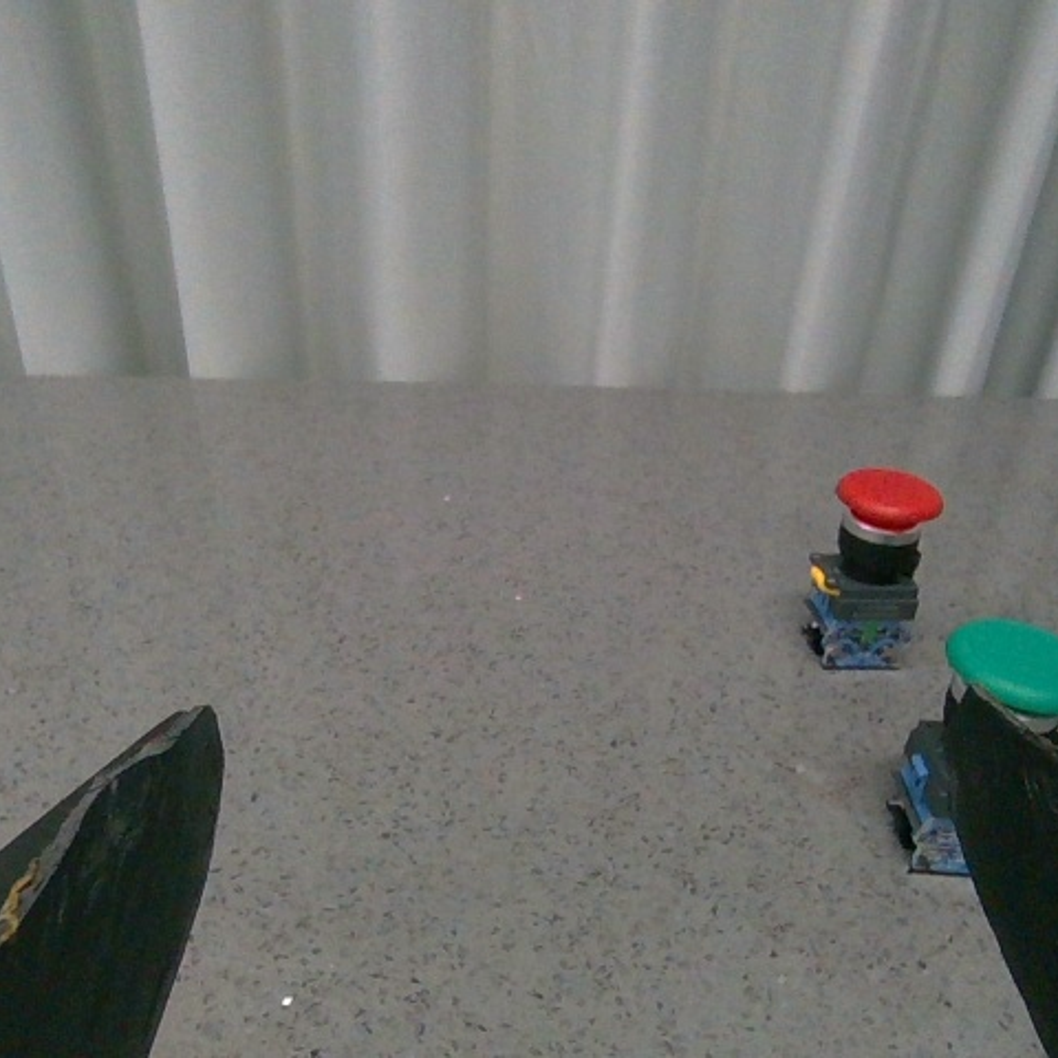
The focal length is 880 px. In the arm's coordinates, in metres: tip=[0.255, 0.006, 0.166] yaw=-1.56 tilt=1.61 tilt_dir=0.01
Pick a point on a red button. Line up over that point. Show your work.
Red button: pixel (882, 497)
Spot straight below the gripper: below the picture
Gap right in the picture ~ 0.139 m
Gap up in the picture ~ 0.218 m
Picture right, in the arm's axes = (cos(yaw), sin(yaw)) = (cos(-1.56), sin(-1.56)) = (0.011, -1.000)
Picture up, in the arm's axes = (-sin(yaw), cos(yaw)) = (1.000, 0.011)
Move = gap right * picture right + gap up * picture up = 0.139 * (0.011, -1.000) + 0.218 * (1.000, 0.011) = (0.220, -0.137) m
New position = tip + move = (0.255, 0.006) + (0.220, -0.137) = (0.475, -0.131) m
Length of the move = sqrt(0.220**2 + (-0.137)**2) = 0.259 m
Lined up before the move (within 0.02 m)? 0.259 >= 0.02, so no
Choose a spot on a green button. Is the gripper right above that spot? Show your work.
Green button: pixel (1030, 671)
Spot straight below the gripper: below the picture
Gap right in the picture ~ 0.144 m
Gap up in the picture ~ 0.118 m
Picture right, in the arm's axes = (cos(yaw), sin(yaw)) = (cos(-1.56), sin(-1.56)) = (0.011, -1.000)
Picture up, in the arm's axes = (-sin(yaw), cos(yaw)) = (1.000, 0.011)
Move = gap right * picture right + gap up * picture up = 0.144 * (0.011, -1.000) + 0.118 * (1.000, 0.011) = (0.120, -0.143) m
New position = tip + move = (0.255, 0.006) + (0.120, -0.143) = (0.375, -0.137) m
Length of the move = sqrt(0.120**2 + (-0.143)**2) = 0.187 m
Lined up (within 0.02 m)? 0.187 >= 0.02, so no
